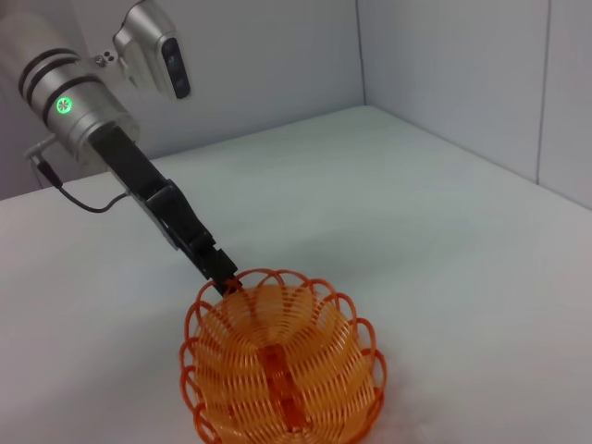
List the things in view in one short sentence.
There is a robot arm with a black gripper, an orange basket with a reddish strip in its middle, a white surface and pale walls.
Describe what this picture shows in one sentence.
A silver robot arm with a black gripper reaches down to the rim of an orange woven basket on a white surface.
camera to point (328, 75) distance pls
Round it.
Approx. 88 cm.
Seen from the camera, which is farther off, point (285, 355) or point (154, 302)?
Point (154, 302).
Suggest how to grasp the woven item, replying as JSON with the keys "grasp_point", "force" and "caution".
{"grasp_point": "the looped rim", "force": "gentle", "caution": "keep it level while lifting and avoid bending the thin loops"}
